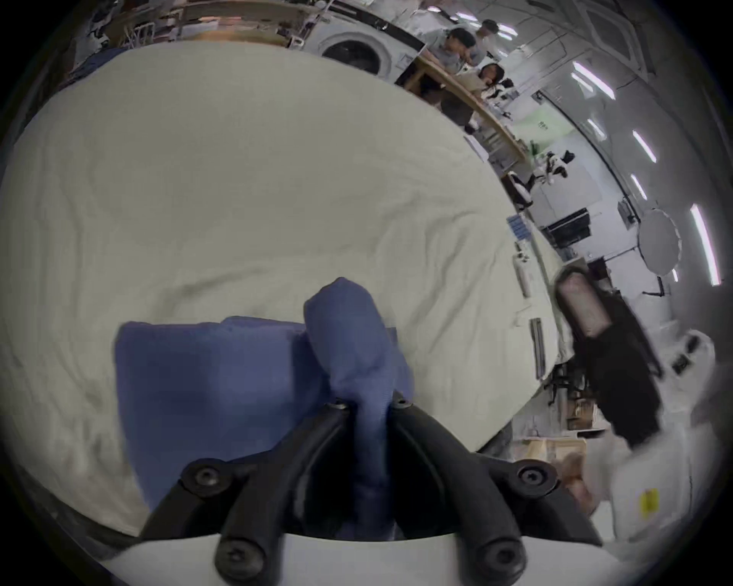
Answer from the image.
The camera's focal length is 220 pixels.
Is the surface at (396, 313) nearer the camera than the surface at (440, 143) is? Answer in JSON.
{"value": true}

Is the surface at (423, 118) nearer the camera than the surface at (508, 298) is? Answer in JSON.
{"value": false}

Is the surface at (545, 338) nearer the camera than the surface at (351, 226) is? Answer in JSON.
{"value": false}

